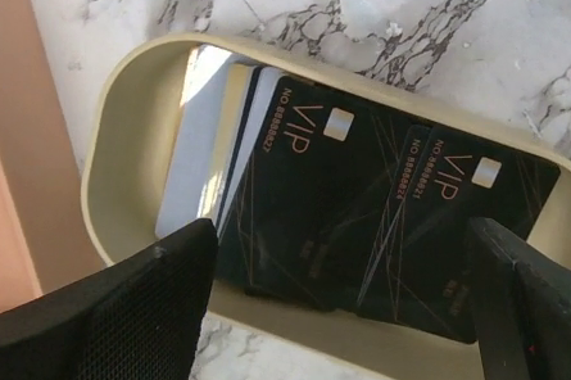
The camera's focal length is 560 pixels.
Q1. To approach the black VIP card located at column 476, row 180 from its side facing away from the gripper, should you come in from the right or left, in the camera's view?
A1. right

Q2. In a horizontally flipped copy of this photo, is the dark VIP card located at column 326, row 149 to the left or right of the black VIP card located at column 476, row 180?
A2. right

